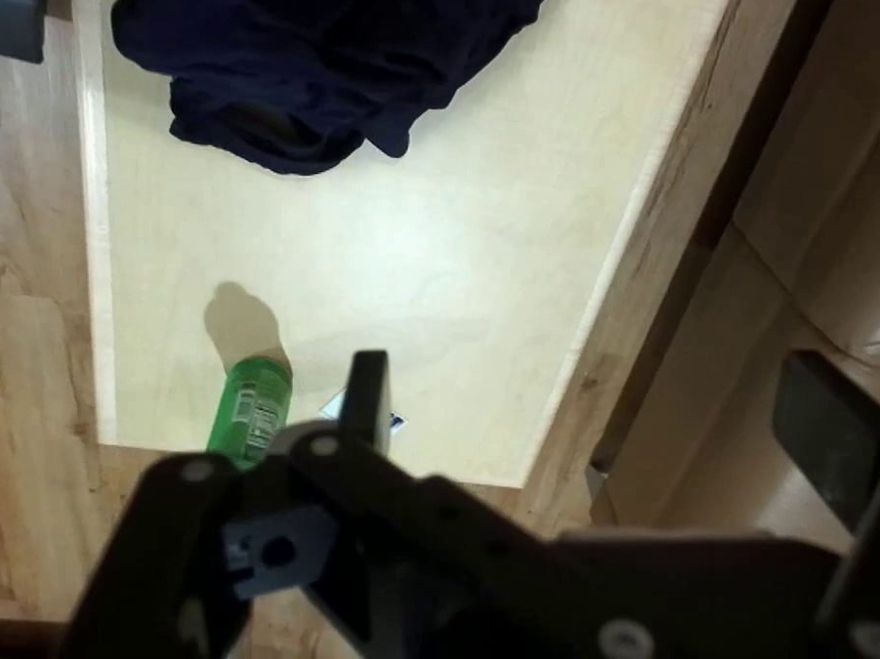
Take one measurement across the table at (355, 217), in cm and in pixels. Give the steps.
Physical size ≈ 48.4 cm
Edge pixels: (105, 215), (632, 221)
Apparent size = √((632 - 105)² + (221 - 215)²) = 527 px
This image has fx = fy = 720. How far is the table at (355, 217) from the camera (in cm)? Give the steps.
Depth = focal length × physical size / apparent size = 720 × 48.4 / 527 = 66.1 cm
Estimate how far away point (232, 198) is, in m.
0.641
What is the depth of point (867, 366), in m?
0.822
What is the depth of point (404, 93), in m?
0.479
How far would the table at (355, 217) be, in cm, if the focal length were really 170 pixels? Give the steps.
Depth = focal length × physical size / apparent size = 170 × 48.4 / 527 = 15.6 cm
